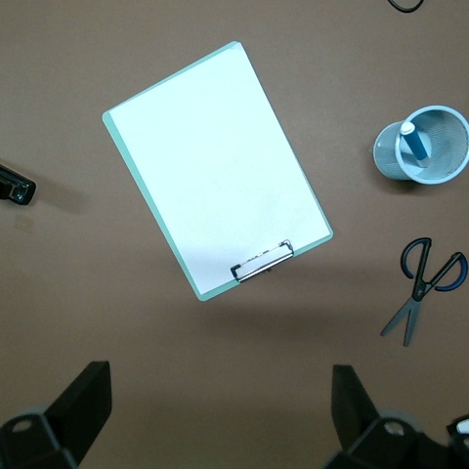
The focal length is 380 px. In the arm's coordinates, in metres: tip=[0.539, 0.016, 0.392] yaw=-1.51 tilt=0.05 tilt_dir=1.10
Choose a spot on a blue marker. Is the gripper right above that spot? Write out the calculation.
Blue marker: at (408, 132)
Going straight down, the gripper lands at: (251, 252)
Error right in the picture ≈ 0.179 m
Error up in the picture ≈ 0.147 m
Picture right, in the arm's axes = (cos(yaw), sin(yaw)) = (cos(-1.51), sin(-1.51)) = (0.061, -0.998)
Picture up, in the arm's axes = (-sin(yaw), cos(yaw)) = (0.998, 0.061)
Move = error right × picture right + error up × picture up = 0.179 × (0.061, -0.998) + 0.147 × (0.998, 0.061) = (0.158, -0.170) m
Target = tip + move = (0.539, 0.016) + (0.158, -0.170) = (0.697, -0.154) m
Distance to move = √(0.158² + (-0.170)²) = 0.232 m
Lined up (within 0.02 m)? 0.232 ≥ 0.02, so no
